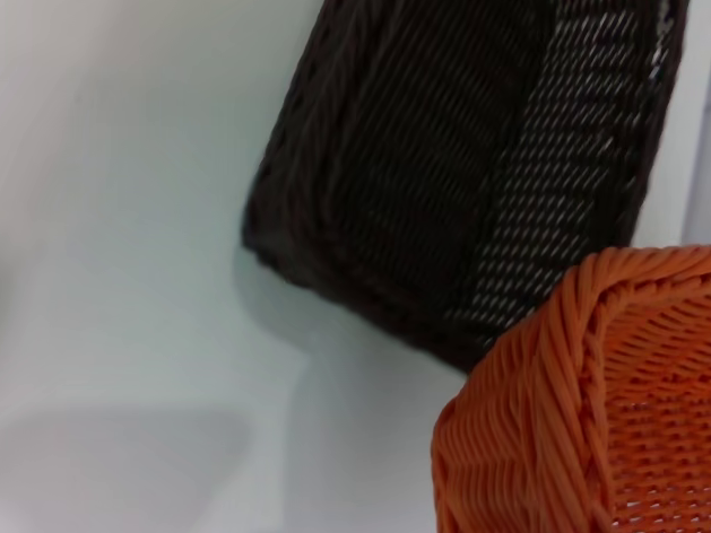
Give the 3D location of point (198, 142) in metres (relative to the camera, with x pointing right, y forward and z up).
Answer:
(-0.073, 0.319, 0.057)

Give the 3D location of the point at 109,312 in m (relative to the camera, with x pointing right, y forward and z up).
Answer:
(-0.104, 0.293, -0.019)

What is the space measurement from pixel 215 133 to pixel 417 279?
0.464ft

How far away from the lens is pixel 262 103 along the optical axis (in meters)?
0.340

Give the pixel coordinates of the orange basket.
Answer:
[582,412]

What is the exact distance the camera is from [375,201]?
374 millimetres

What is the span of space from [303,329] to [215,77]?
130 millimetres

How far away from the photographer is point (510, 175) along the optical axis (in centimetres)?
43.1

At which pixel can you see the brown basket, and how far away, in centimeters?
[445,164], 40.7 centimeters

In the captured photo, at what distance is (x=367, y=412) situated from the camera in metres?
0.375

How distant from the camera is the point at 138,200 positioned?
0.989 feet

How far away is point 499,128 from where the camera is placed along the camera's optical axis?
0.435 metres

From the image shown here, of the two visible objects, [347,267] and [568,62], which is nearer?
[347,267]

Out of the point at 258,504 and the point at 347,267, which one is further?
the point at 258,504

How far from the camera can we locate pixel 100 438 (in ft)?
0.950

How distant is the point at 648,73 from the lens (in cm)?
39.9

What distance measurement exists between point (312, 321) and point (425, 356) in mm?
82

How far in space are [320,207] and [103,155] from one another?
104 mm
